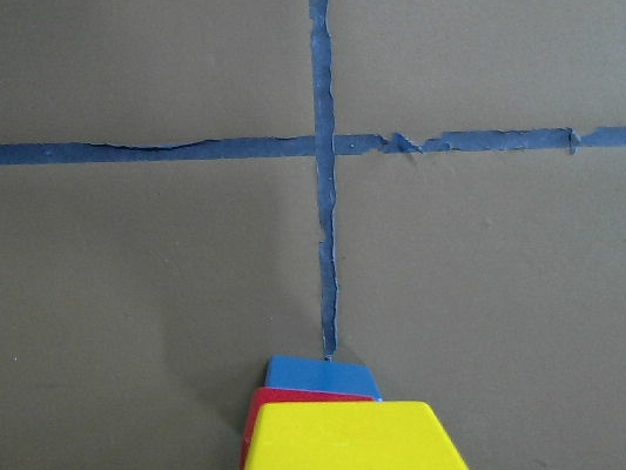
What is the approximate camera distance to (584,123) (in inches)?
10.82

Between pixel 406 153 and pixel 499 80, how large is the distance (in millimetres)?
59

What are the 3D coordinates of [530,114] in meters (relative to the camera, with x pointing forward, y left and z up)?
(0.273, -0.109, 0.060)

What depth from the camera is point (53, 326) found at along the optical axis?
267mm

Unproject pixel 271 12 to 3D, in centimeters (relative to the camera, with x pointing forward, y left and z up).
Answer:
(26.5, 2.0, 10.9)

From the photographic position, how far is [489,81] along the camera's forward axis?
272 mm

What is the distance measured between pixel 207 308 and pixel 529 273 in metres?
0.16

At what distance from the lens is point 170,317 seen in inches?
10.62

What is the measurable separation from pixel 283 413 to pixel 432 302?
134 mm

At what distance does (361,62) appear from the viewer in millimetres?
268

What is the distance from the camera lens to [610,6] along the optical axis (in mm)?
273

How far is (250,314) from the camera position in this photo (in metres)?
0.27

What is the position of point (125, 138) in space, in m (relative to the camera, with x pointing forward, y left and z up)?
(0.264, 0.091, 0.047)

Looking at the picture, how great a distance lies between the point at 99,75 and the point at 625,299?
0.28 metres

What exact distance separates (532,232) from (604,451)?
0.394 ft

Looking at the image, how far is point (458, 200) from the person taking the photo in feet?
0.90

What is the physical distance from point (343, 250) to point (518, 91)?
119 mm

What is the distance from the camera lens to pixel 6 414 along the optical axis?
0.879ft
